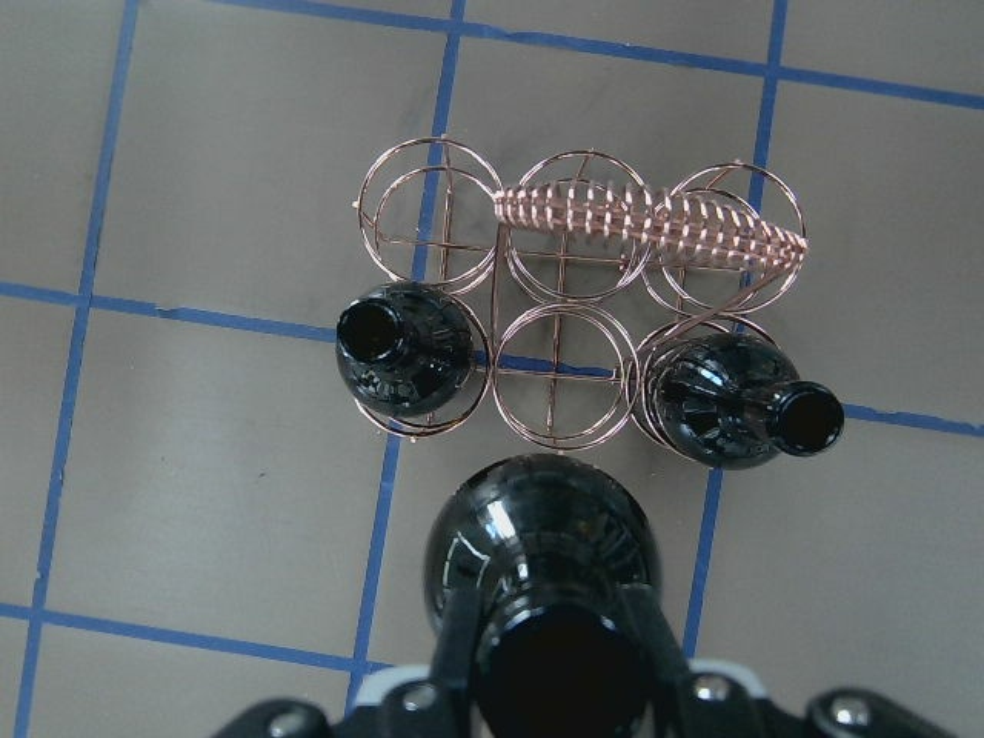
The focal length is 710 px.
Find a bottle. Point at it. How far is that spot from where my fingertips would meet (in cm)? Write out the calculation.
Where the fingertips would meet: at (549, 631), depth ≈ 16.0 cm
Bottle: at (385, 349), depth ≈ 27.1 cm
Ahead = object depth − fingertip depth = 27.1 − 16.0 = 11.1 cm
Right of the fingertips ≈ -5.5 cm
Down from the fingertips ≈ -6.6 cm
Total distance = √(ahead² + right² + down²) = √(11.1² + (-5.5)² + (-6.6)²) = 14.0 cm
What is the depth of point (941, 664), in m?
0.522
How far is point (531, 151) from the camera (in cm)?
52.7
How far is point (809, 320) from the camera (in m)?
0.524
